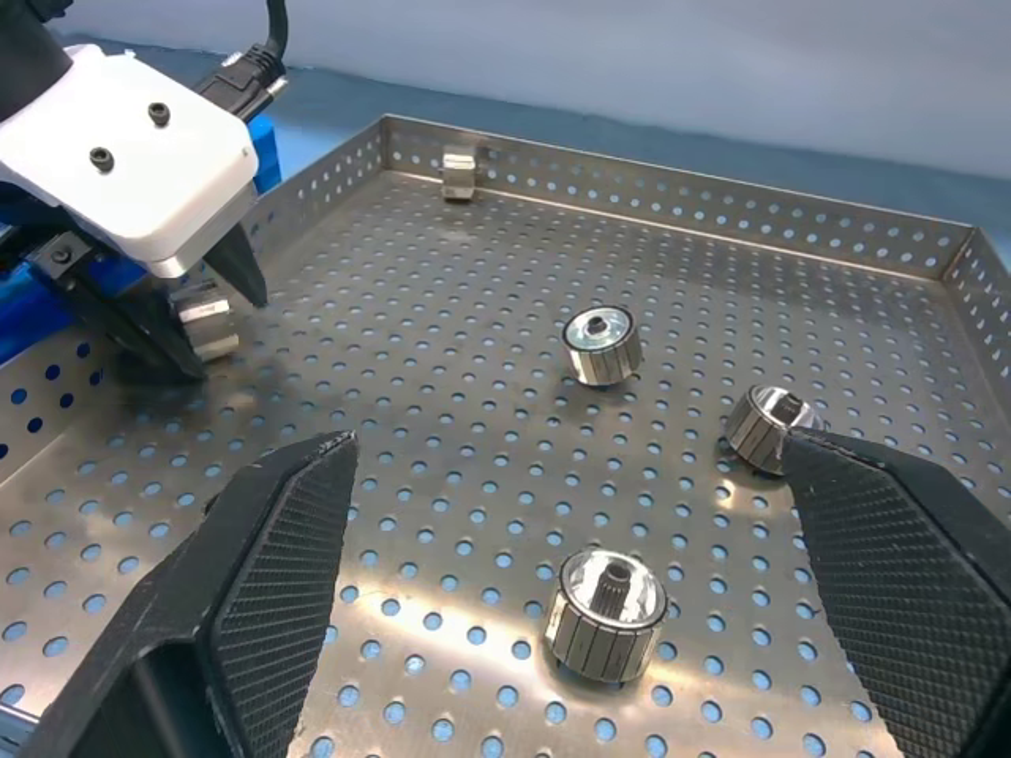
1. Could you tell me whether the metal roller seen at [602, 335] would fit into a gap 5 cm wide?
Yes.
